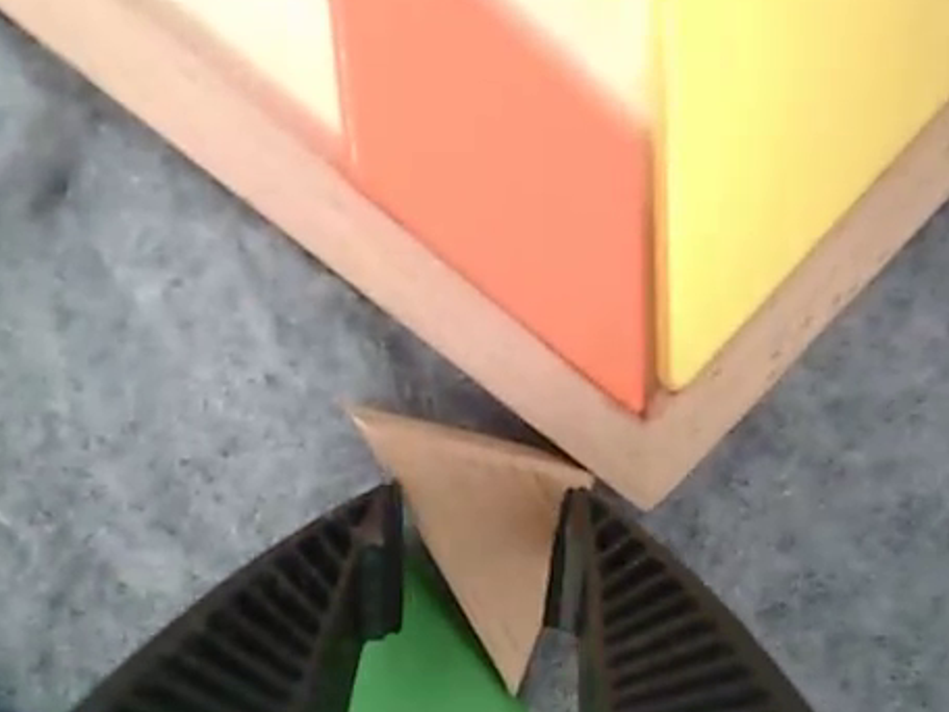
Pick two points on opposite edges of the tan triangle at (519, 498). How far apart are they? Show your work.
Real size ≈ 2.2 cm
Edges: (430, 551), (575, 466)
Size in the image = √((575 - 430)² + (551 - 466)²) = 168 px
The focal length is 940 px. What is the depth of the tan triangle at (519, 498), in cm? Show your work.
Depth = focal length · real size / size in the image = 940 · 2.2 / 168 = 12.3 cm
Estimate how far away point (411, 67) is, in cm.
11.2
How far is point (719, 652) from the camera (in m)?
0.094
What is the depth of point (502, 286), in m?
0.119
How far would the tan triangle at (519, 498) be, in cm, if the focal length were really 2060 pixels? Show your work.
Depth = focal length · real size / size in the image = 2060 · 2.2 / 168 = 27.0 cm
